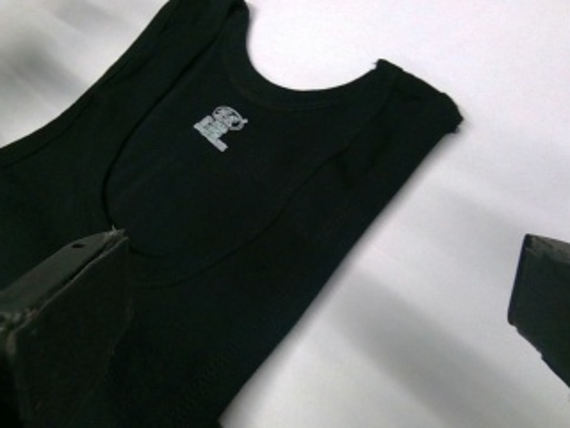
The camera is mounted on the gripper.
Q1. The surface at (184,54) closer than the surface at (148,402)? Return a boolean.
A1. False

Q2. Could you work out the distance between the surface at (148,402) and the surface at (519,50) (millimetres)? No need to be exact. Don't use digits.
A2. Two hundred thirty-eight millimetres

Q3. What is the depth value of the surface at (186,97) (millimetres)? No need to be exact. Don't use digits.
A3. Two hundred thirty-three millimetres

